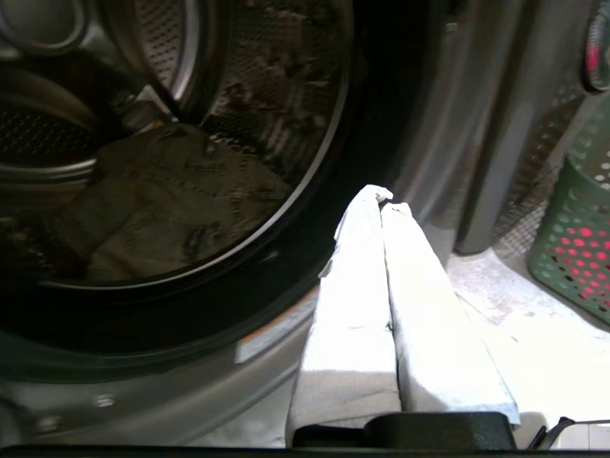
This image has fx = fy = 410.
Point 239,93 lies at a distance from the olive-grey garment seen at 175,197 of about 26.5 cm.
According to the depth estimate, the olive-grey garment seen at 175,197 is 56.2 cm from the camera.
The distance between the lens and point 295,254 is 45.6 cm.
